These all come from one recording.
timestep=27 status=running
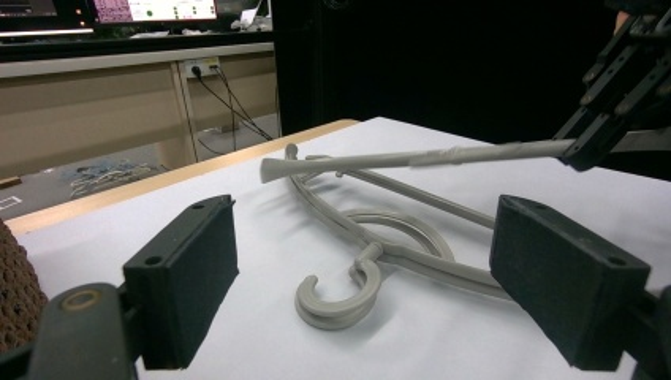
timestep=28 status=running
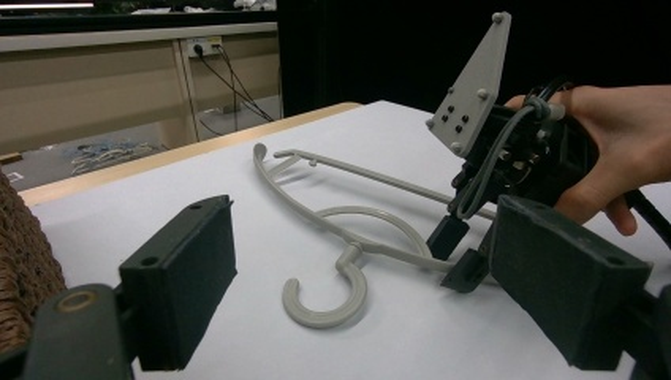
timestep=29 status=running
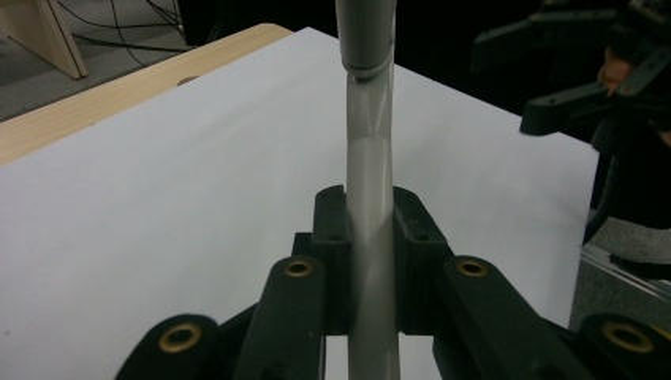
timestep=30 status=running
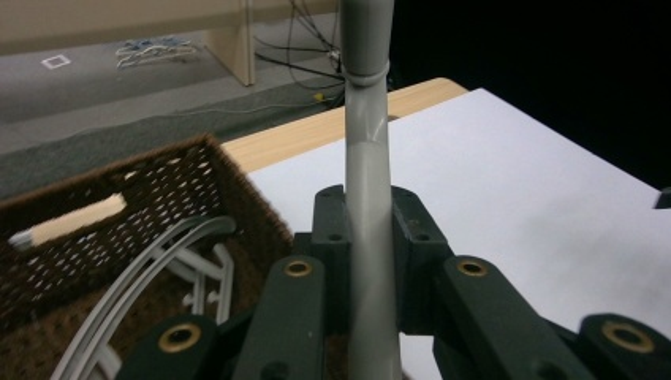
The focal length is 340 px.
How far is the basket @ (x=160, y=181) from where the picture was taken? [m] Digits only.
0.32
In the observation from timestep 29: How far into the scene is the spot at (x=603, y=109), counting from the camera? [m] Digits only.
0.18
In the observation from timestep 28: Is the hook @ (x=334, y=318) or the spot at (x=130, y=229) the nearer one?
hook @ (x=334, y=318)
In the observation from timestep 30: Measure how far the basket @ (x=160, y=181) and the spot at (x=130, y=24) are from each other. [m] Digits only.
1.33
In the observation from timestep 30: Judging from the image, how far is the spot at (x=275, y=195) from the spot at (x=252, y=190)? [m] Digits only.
0.16
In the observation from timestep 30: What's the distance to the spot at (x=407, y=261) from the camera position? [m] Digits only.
0.08
